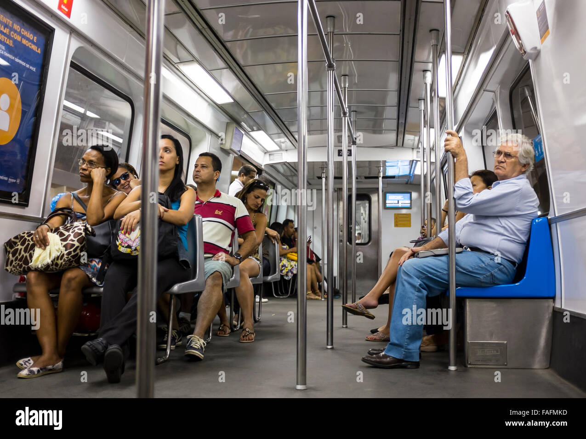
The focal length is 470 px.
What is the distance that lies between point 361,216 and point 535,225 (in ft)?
24.8

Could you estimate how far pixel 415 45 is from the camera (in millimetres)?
4621

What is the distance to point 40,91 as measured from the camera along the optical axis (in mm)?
3055

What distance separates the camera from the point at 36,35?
299 cm

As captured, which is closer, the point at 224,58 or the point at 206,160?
the point at 206,160

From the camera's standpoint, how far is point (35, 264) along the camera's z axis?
251cm

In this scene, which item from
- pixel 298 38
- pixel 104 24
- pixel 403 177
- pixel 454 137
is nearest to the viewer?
pixel 298 38

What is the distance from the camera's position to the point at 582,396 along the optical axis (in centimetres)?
201

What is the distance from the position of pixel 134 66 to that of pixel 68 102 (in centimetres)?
70

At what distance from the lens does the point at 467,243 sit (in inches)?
108

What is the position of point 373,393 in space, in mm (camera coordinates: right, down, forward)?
(346, 750, 2023)

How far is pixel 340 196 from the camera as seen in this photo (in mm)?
10598

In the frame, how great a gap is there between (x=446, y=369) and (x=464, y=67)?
11.8 ft

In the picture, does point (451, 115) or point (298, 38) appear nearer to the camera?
point (298, 38)

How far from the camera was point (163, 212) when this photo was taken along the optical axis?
2.58m

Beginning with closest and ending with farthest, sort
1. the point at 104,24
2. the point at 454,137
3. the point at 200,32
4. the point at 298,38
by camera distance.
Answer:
the point at 298,38 → the point at 454,137 → the point at 104,24 → the point at 200,32

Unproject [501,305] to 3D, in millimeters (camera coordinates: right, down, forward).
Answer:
(1136, 467, 2563)

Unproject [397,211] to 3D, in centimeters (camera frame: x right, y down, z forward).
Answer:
(233, -19, 1050)

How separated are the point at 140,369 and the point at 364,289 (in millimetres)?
9167

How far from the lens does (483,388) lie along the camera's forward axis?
2.10 meters

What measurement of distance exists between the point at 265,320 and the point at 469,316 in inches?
107

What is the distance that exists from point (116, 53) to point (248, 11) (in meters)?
1.17

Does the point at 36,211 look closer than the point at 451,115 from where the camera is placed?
No
